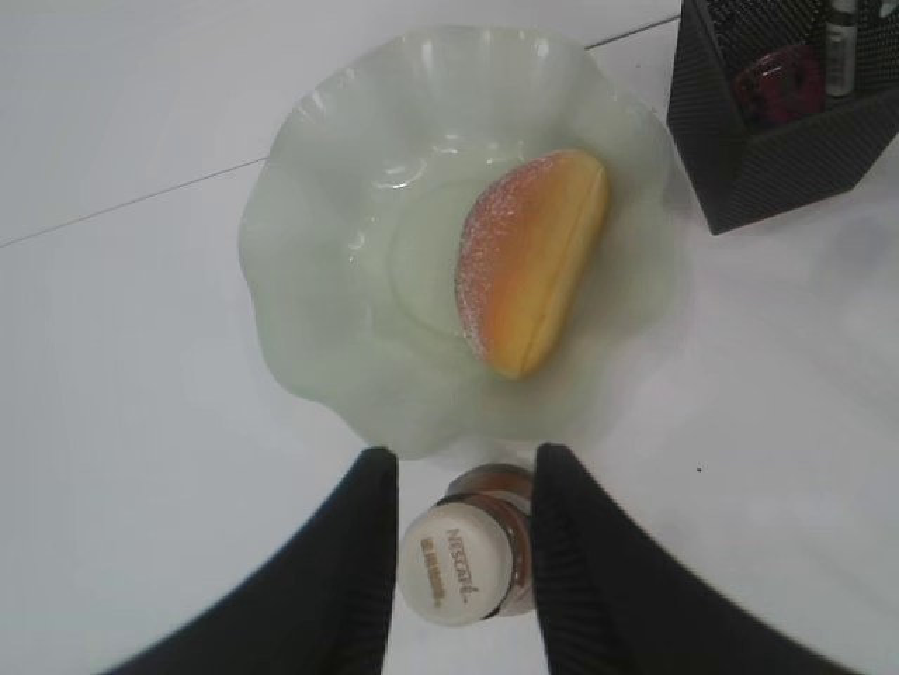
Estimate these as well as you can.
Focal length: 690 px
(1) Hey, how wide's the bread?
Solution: Something like 59 mm.
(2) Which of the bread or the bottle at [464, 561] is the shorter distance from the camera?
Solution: The closer one is the bottle.
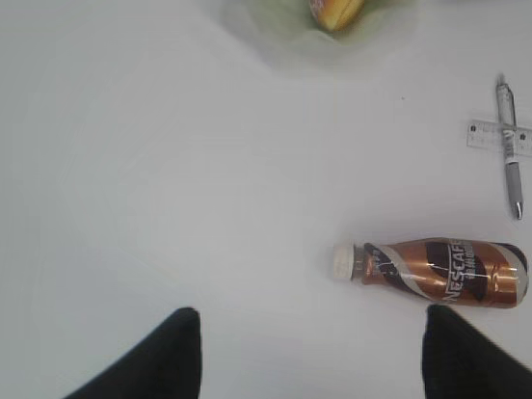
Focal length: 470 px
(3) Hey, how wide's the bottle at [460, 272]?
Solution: Something like 52 mm.
